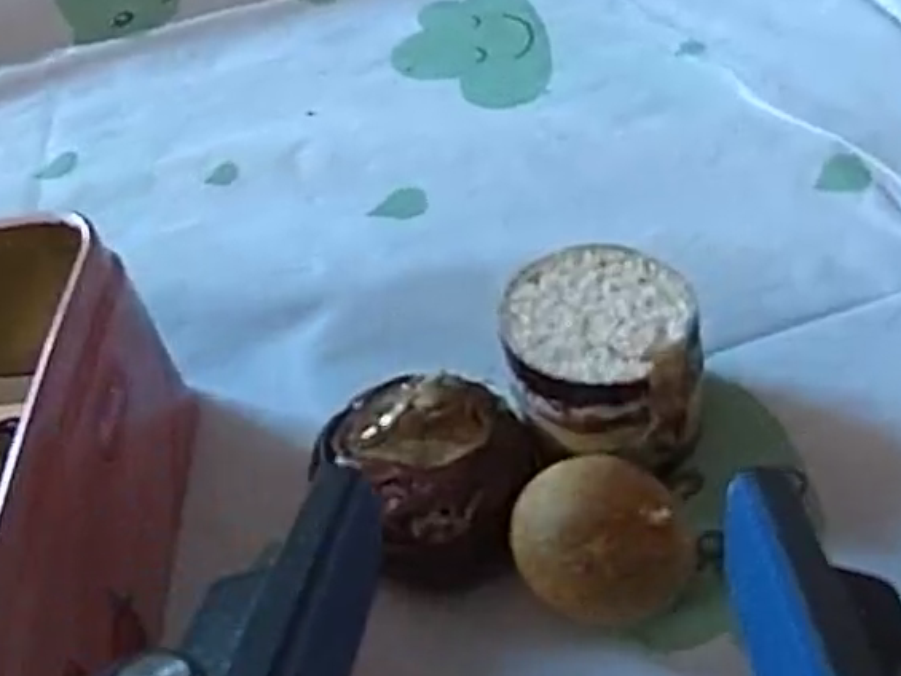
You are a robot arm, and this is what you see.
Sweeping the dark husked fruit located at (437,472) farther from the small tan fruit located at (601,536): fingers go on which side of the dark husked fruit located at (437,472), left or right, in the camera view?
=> Right.
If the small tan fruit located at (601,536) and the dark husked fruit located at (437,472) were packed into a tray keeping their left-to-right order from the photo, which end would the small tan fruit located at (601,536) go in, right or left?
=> Right.
